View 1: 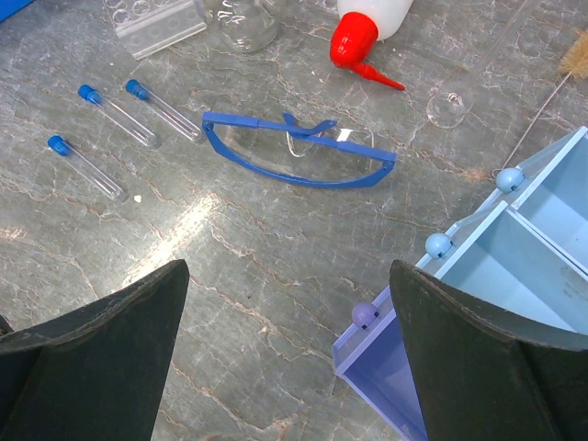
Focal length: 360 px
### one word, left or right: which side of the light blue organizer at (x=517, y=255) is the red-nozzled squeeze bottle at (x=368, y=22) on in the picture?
left

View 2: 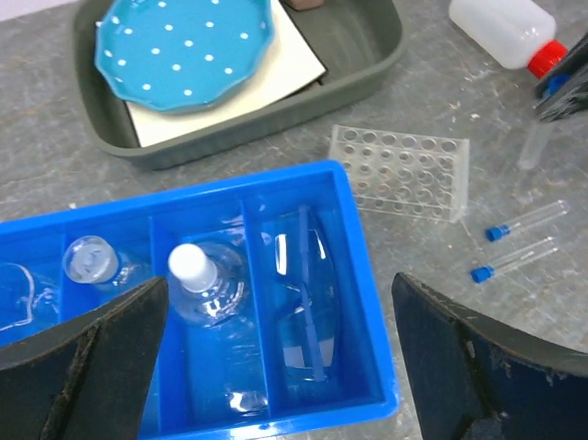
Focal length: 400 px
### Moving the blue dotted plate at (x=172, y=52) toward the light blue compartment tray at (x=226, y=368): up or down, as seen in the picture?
down

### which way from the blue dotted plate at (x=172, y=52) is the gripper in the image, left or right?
right

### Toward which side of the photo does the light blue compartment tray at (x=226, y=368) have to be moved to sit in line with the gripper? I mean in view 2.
right

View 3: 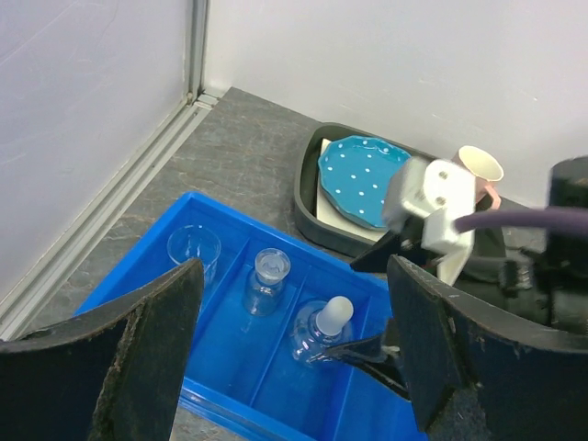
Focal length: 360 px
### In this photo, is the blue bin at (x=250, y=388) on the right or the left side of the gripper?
left

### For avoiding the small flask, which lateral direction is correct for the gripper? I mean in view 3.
right

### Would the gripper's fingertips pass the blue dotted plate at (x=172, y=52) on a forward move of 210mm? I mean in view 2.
No

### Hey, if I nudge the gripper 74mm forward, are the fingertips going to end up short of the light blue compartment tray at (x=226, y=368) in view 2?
No

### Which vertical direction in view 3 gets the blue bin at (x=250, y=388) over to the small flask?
up

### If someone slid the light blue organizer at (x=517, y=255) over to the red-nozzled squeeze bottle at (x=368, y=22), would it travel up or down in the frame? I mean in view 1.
up

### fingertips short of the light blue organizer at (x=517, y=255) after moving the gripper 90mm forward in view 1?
No

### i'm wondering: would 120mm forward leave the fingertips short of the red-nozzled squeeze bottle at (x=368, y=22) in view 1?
Yes

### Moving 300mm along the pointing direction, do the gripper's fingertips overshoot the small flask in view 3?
Yes

